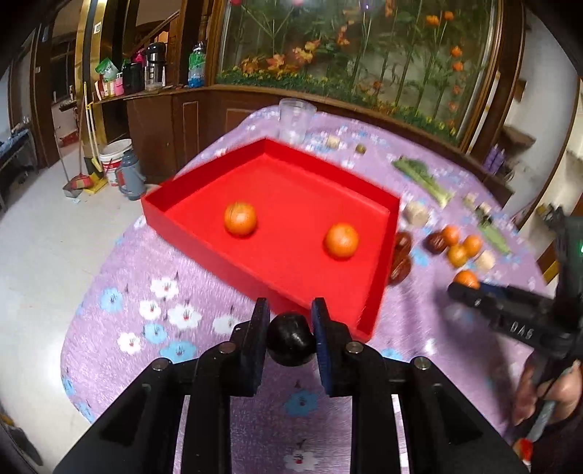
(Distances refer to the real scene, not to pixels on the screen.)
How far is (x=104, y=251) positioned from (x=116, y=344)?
1332mm

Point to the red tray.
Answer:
[255,270]

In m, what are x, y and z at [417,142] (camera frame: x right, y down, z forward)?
(0.842, -0.688, 1.205)

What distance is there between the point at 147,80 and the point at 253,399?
6.058ft

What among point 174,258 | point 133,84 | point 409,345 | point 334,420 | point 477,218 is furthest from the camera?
point 133,84

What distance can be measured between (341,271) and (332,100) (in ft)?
4.339

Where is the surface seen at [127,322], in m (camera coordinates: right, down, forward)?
(-0.132, 0.062, 0.138)

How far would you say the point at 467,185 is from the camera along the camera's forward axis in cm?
55.5

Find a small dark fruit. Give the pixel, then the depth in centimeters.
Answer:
(290,345), 9.9 centimeters

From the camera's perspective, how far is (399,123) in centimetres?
115.0

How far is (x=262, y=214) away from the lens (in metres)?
0.250

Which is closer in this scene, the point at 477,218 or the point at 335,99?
the point at 477,218

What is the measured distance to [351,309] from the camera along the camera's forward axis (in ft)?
0.624

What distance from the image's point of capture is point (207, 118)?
1.255 meters

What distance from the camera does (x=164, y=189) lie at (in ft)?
0.667

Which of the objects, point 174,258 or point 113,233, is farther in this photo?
point 113,233

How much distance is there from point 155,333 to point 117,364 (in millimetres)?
44

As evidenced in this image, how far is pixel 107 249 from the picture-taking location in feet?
3.348

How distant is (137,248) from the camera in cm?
18.7
